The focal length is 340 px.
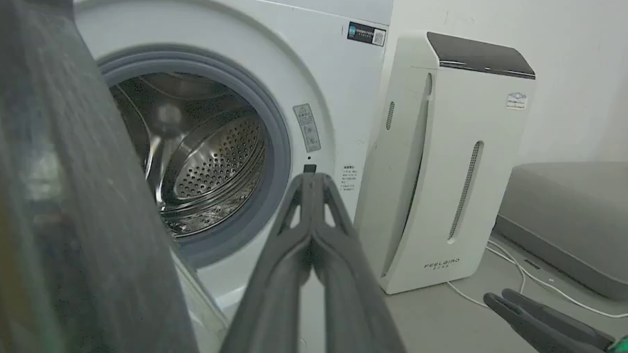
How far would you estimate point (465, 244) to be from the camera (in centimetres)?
107.0

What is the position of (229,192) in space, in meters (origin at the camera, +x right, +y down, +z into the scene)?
(-0.142, 0.026, 0.563)

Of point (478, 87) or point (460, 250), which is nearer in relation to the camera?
point (478, 87)

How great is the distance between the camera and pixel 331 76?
1.611 ft

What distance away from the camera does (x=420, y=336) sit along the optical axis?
912 millimetres

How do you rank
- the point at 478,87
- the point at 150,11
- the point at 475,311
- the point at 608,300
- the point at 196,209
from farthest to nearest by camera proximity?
the point at 608,300
the point at 475,311
the point at 478,87
the point at 196,209
the point at 150,11

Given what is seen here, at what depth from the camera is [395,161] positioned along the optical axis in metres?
0.944

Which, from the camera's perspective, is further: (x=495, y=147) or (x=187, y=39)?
(x=495, y=147)

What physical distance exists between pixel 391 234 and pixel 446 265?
0.253 m

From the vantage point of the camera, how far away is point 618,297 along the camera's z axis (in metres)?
1.186

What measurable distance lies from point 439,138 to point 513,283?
0.746m

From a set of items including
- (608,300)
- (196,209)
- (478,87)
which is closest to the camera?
(196,209)

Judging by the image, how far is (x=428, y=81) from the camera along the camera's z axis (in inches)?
31.61

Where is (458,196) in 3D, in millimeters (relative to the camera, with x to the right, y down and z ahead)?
(410, 59, 949)

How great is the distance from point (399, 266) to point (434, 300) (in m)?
0.190

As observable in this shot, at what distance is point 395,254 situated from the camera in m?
0.981

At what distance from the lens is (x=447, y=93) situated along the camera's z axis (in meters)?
0.790

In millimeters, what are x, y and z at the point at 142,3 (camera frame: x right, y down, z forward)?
(-202, -202, 382)

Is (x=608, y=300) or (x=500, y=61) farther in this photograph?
(x=608, y=300)

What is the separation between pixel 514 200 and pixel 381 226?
86.1 cm

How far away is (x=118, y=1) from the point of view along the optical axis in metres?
0.373

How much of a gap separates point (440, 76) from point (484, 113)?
187 millimetres

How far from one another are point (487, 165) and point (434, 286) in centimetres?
44.6
